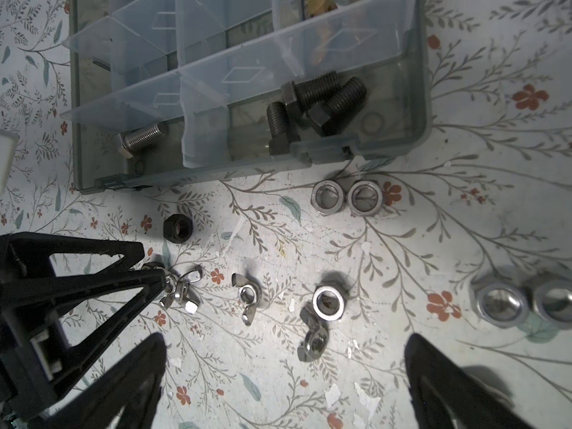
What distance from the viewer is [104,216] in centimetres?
29.1

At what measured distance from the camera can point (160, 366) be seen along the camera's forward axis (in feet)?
0.285

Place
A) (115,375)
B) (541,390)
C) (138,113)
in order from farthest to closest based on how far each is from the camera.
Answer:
(138,113) → (541,390) → (115,375)

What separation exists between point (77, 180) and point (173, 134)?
9.7 cm

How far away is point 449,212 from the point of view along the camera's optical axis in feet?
0.508

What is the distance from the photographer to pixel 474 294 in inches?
5.64

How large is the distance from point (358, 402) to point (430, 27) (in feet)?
0.819

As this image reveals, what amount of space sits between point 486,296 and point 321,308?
0.329ft

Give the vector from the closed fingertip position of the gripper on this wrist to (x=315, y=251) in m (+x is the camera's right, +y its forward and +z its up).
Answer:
(0.024, 0.095, 0.021)

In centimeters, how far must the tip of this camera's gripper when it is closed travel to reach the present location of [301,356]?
10.9

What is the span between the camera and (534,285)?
133 millimetres

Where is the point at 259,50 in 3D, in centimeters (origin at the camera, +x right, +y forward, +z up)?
(-1.6, 14.6, 9.4)

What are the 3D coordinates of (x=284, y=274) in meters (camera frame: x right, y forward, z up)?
(-0.001, 0.201, -0.046)

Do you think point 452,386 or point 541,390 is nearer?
point 452,386

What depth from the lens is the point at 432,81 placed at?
0.157 m

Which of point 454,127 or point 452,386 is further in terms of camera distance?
point 454,127

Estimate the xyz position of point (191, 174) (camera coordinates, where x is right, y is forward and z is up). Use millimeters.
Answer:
(-70, 178, 28)

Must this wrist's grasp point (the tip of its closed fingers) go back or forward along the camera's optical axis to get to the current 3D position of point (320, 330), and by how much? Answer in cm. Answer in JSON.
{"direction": "forward", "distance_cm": 8.4}

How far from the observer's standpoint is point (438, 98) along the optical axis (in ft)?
0.512

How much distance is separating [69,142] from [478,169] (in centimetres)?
44.8

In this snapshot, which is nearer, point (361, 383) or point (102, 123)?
point (361, 383)

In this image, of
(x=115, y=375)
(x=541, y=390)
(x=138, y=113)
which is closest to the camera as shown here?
(x=115, y=375)

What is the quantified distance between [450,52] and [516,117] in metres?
0.055

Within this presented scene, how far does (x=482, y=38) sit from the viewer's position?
0.146 metres

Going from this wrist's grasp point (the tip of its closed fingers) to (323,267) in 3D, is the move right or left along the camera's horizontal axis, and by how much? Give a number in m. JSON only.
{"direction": "right", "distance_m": 0.030}

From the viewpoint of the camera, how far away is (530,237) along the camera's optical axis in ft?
0.459

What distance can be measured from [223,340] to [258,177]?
144 mm
